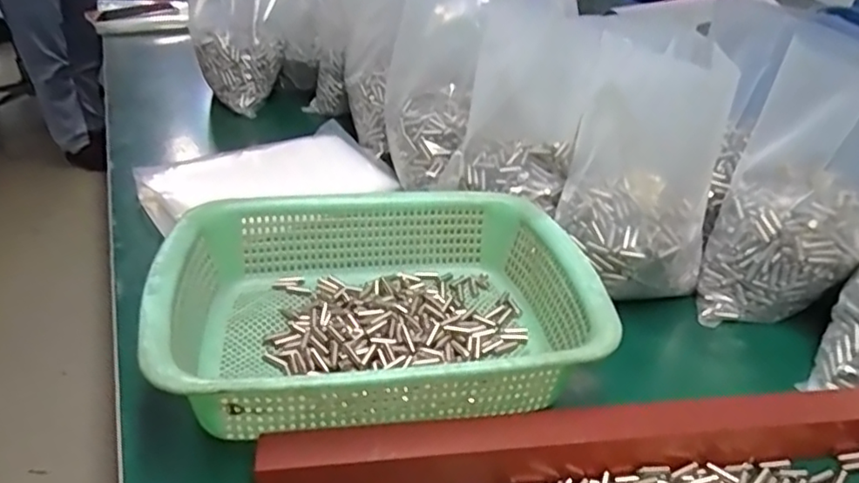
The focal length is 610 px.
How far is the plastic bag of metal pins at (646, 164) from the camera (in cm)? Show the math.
Edges: (683, 30), (627, 298)
True size: about 22.9 cm
Size in pixels = sqrt((683 - 627)^2 + (298 - 30)^2) = 274 px
Depth = focal length * true size / size in pixels = 610 * 22.9 / 274 = 51.0 cm
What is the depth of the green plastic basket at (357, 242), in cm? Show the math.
Edges: (136, 353), (623, 331)
True size: about 35.6 cm
Size in pixels = sqrt((623 - 136)^2 + (353 - 331)^2) = 487 px
Depth = focal length * true size / size in pixels = 610 * 35.6 / 487 = 44.6 cm
